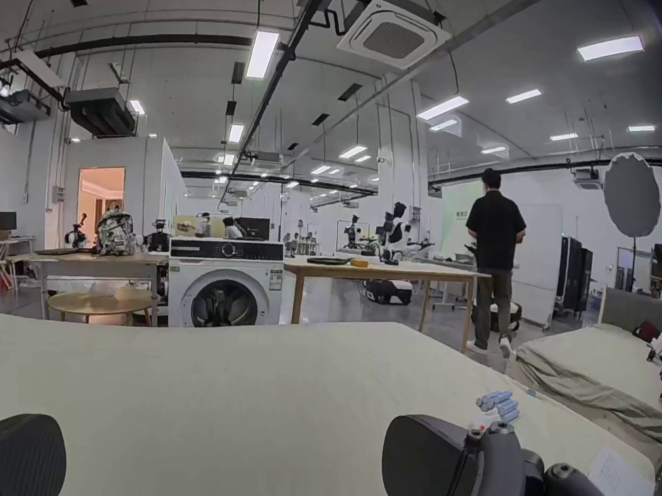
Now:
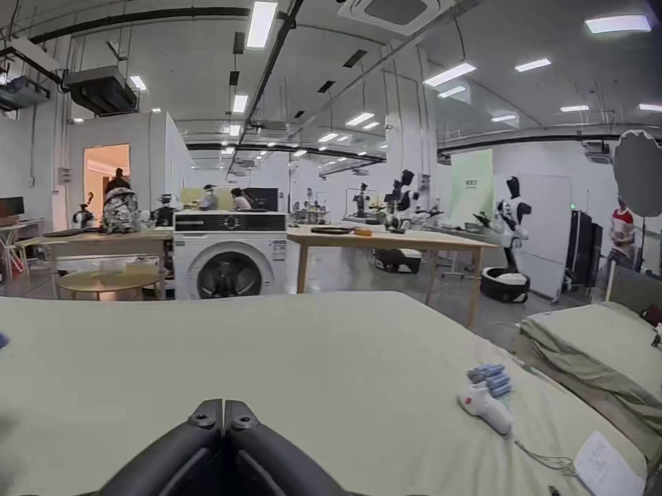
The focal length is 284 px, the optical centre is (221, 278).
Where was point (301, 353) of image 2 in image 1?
[308, 385]
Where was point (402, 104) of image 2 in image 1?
[394, 138]
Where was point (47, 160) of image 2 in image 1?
[43, 178]
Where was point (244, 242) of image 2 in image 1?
[240, 271]
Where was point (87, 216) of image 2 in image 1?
[80, 236]
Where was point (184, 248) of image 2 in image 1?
[179, 274]
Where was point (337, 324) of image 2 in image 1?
[340, 355]
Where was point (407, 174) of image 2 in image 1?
[399, 206]
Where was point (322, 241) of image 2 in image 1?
[317, 272]
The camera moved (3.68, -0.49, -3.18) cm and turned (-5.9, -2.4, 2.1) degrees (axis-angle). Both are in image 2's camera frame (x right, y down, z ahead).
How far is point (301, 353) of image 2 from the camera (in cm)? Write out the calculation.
Same point in image 1: (308, 385)
Lens distortion: too large to triangulate
Depth by eye ≈ 61.3 cm
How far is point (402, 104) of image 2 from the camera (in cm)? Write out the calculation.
Same point in image 1: (394, 138)
Lens distortion: too large to triangulate
Depth by eye ≈ 488.3 cm
